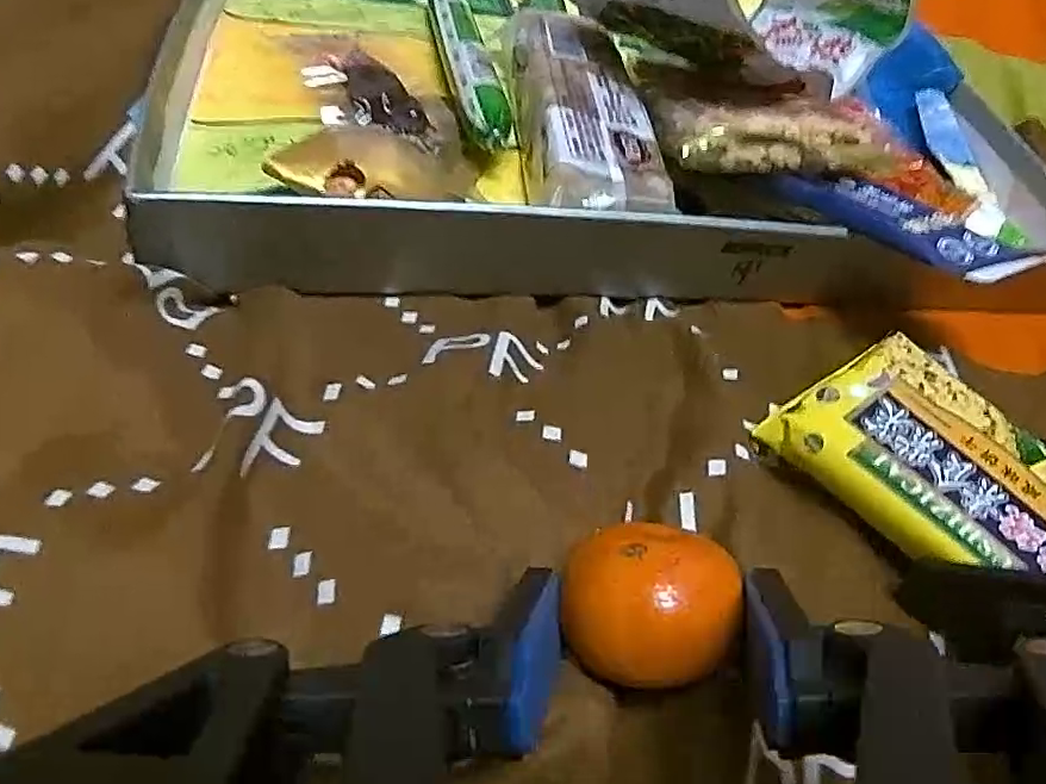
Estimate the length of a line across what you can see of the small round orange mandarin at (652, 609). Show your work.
Real span ≈ 3.0 cm
Edge pixels: (652, 521), (652, 691)
Span in pixels = 691 - 521 = 170 px
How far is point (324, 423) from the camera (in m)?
0.193
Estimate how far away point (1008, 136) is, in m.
0.386
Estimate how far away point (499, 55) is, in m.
0.341
